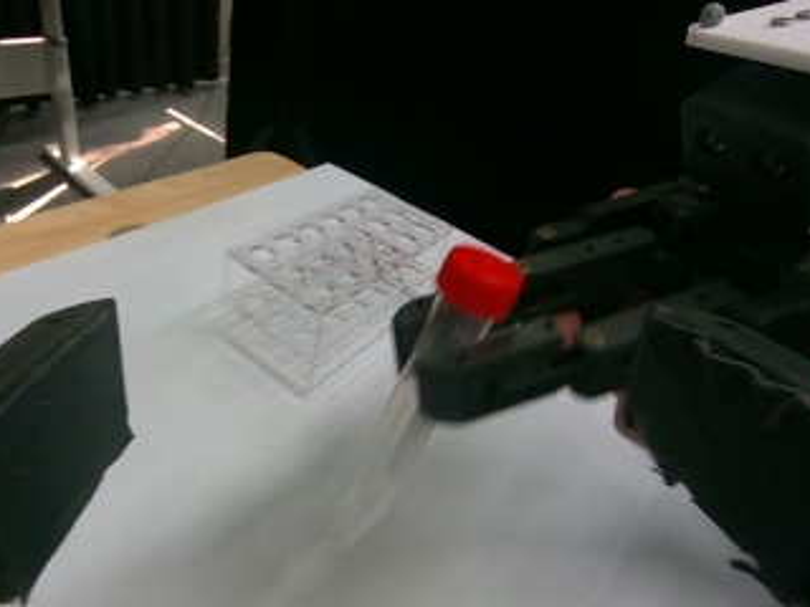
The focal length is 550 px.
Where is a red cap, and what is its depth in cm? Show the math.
Pixel: (479, 279)
Endpoints: (442, 264), (515, 300)
Size in pixels = sqrt((515 - 442)^2 + (300 - 264)^2) = 81 px
Real size ≈ 2.1 cm
Distance = focal length * real size / size in pixels = 550 * 2.1 / 81 = 14.3 cm
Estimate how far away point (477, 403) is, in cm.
15.0
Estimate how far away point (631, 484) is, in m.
0.34
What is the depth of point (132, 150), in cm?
195.0
